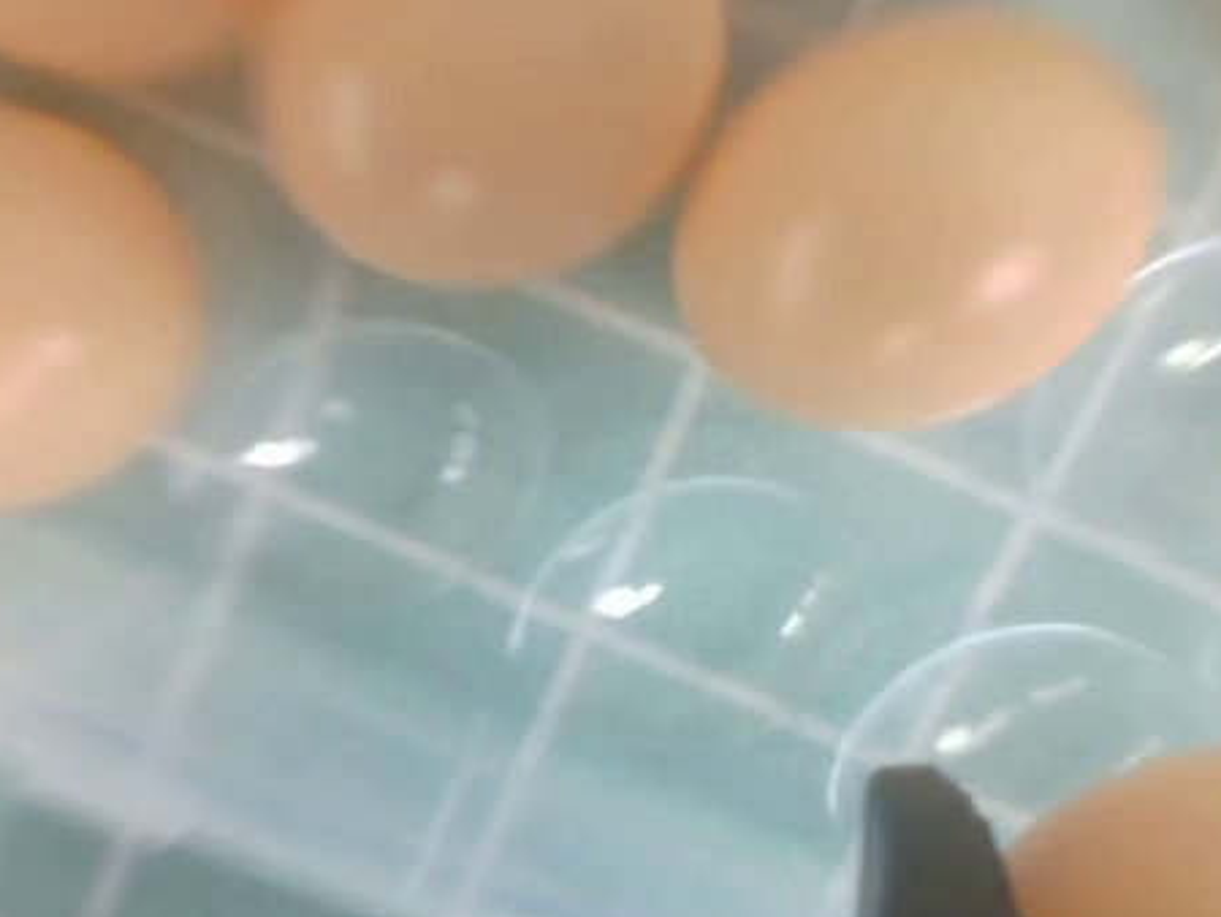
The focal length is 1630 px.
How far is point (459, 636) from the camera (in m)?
0.23
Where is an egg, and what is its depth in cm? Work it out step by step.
Position in the image: (492, 85)
Edge pixels: (259, 97), (714, 97)
Apparent size = 714 - 259 = 455 px
True size ~ 4.8 cm
Depth = focal length * true size / apparent size = 1630 * 4.8 / 455 = 17.2 cm
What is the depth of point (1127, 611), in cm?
22.2
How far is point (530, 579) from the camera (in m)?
0.23
